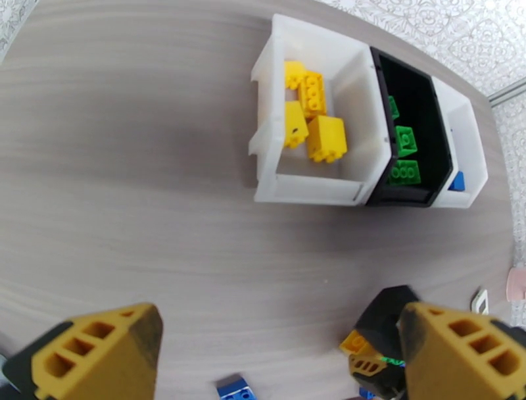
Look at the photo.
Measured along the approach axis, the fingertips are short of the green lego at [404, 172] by 9.6 inches.
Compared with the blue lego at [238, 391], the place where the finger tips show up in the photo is higher.
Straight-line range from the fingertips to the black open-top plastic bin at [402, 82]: 14.0 inches.
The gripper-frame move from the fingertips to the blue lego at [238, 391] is 1.5 inches to the left, 7.2 inches down and 1.6 inches forward.
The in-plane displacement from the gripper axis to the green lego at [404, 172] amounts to 6.6 inches to the right and 1.8 inches down.
